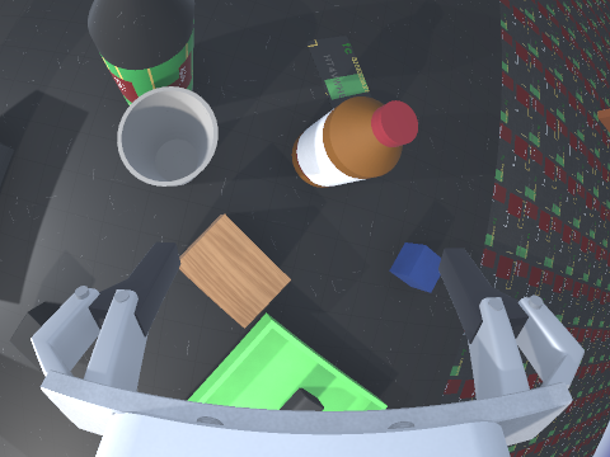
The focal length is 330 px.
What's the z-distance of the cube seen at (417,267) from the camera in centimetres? roughly 34.0 centimeters
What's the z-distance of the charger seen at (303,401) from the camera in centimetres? roughly 31.6 centimeters
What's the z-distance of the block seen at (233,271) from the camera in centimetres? roughly 26.9 centimeters
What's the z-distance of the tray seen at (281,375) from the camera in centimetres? roughly 33.5 centimeters
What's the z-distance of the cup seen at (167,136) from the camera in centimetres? roughly 27.8 centimeters
